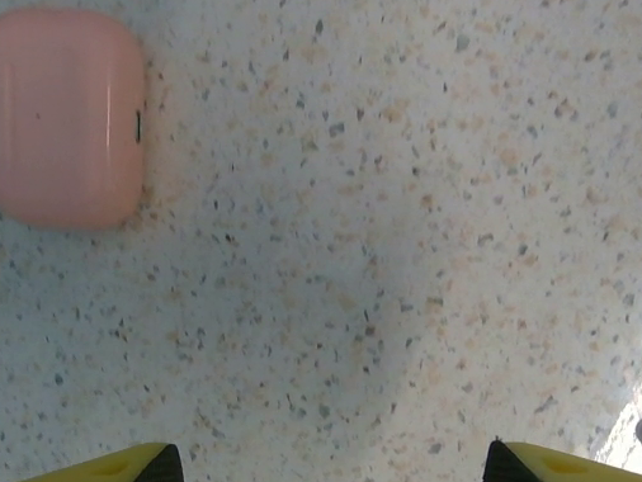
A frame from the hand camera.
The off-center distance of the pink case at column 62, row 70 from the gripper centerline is 7 cm left.
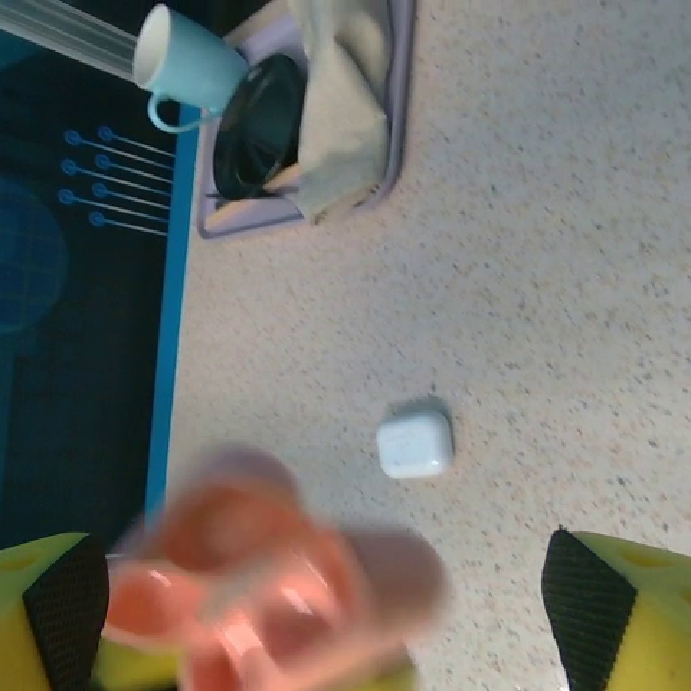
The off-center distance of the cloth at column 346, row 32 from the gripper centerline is 2 cm right.
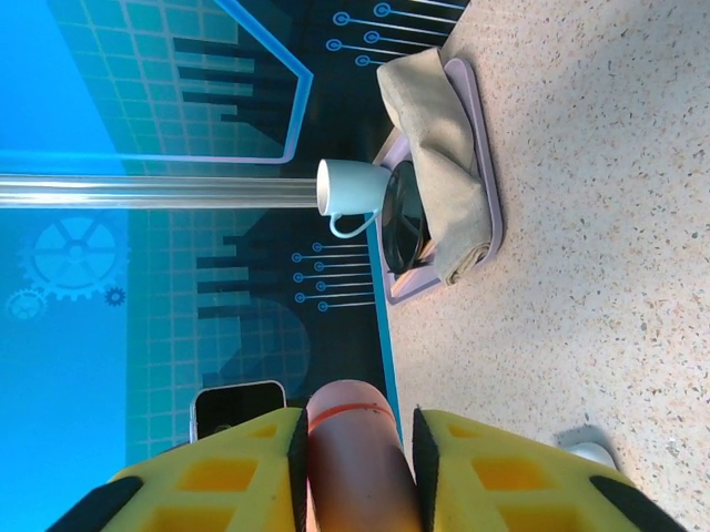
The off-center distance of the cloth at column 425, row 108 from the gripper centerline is 7 cm right.
